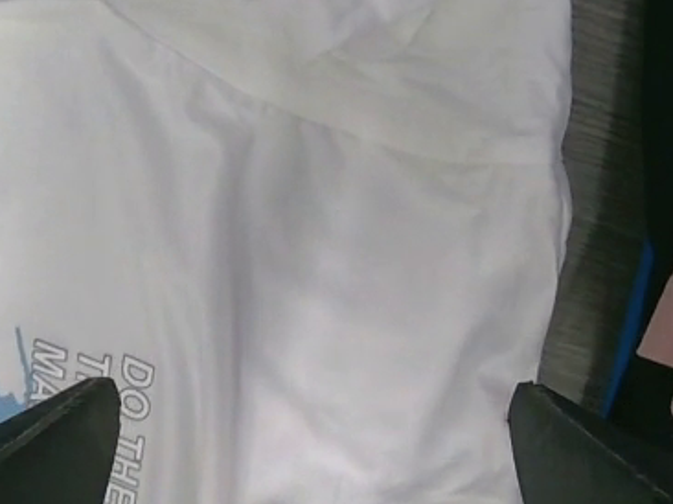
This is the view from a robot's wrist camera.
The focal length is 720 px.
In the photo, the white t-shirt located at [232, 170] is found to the left of the gripper.
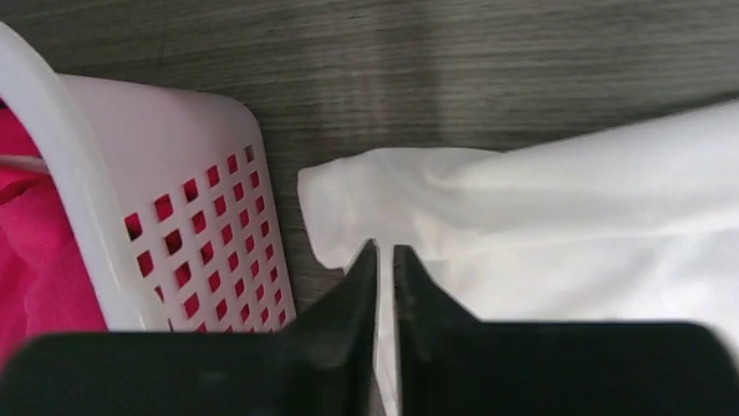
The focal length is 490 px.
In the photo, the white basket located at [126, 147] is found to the left of the gripper.
